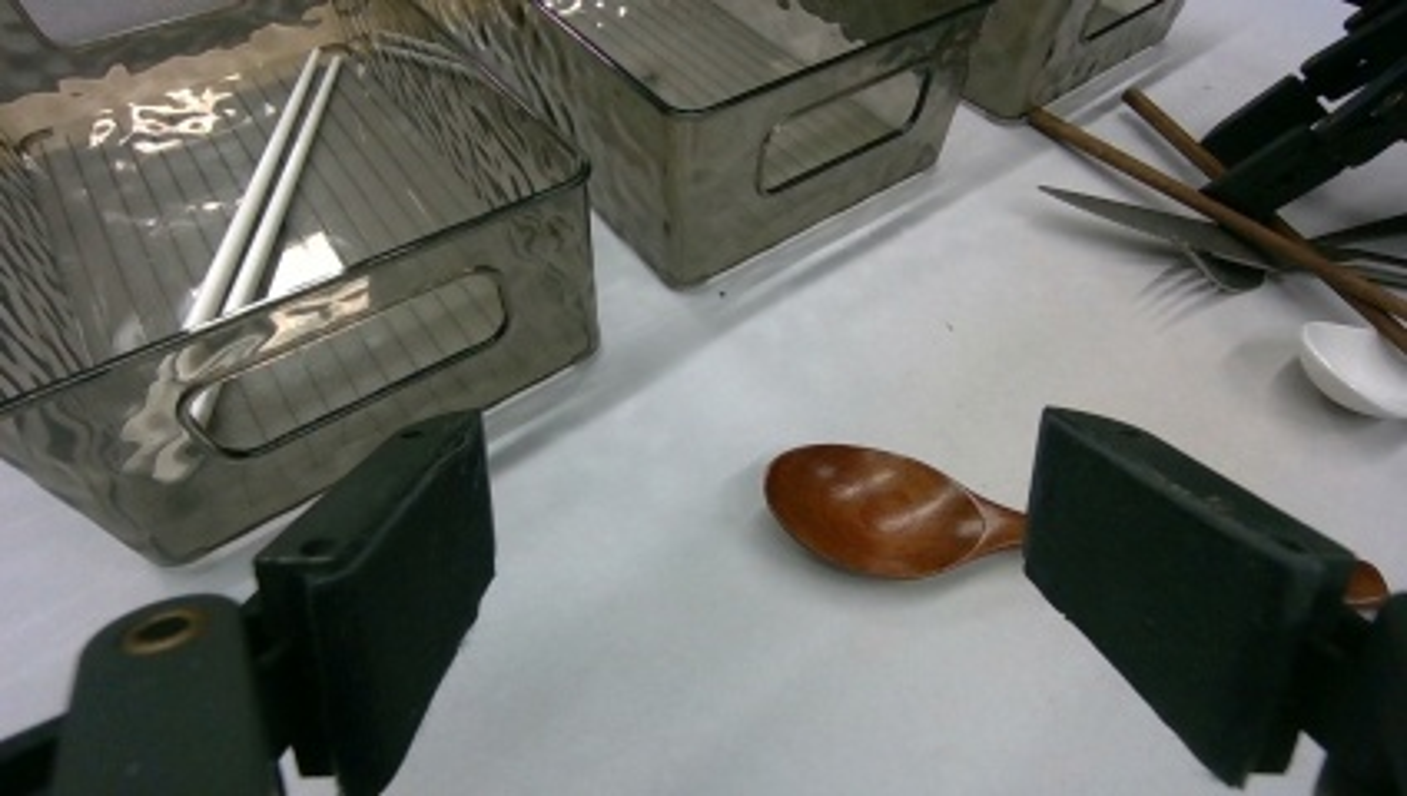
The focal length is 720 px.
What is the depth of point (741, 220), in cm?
26.4
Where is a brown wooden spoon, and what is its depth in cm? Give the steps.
Pixel: (881, 509)
Edges: (883, 574), (902, 459)
Span in the image = √((902 - 883)² + (574 - 459)²) = 117 px
True span ≈ 3.5 cm
Distance from the camera = focal length · true span / span in the image = 720 · 3.5 / 117 = 21.5 cm
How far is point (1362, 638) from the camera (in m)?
0.062
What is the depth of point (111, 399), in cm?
15.7
